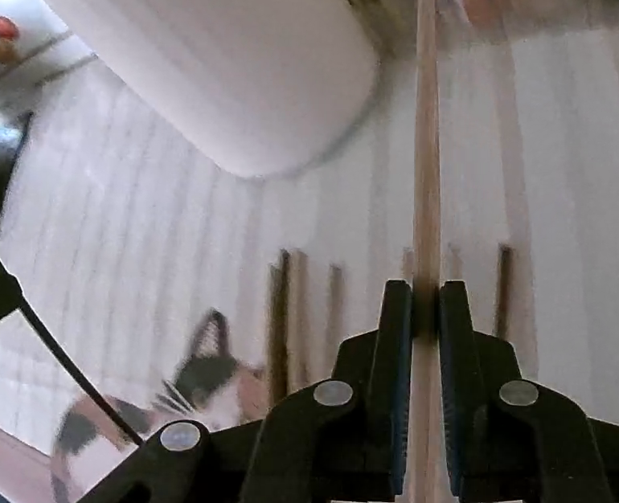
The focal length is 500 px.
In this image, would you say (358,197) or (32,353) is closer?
(358,197)

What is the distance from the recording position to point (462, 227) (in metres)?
0.27

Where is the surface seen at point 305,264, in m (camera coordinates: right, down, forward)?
(-0.002, 0.008, 0.314)

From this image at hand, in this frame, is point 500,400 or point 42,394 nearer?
point 500,400

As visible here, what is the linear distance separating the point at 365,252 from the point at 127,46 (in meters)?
0.18

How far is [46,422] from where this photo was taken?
0.40 meters

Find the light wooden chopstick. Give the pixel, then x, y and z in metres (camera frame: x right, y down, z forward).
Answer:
(427, 138), at (0.032, -0.031, 0.130)

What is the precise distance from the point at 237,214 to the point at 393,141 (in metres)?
0.12

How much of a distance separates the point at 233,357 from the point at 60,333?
210mm

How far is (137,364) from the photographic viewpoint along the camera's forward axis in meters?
0.36

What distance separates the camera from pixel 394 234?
29.0 cm

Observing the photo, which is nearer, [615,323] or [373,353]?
[373,353]

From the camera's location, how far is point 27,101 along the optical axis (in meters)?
0.63

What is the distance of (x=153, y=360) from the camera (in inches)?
13.92

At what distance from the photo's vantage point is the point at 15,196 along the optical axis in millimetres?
551

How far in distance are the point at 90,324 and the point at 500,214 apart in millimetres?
341

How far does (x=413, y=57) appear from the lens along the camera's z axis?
1.058 ft

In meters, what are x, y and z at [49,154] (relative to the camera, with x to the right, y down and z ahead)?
(-0.321, -0.099, 0.536)
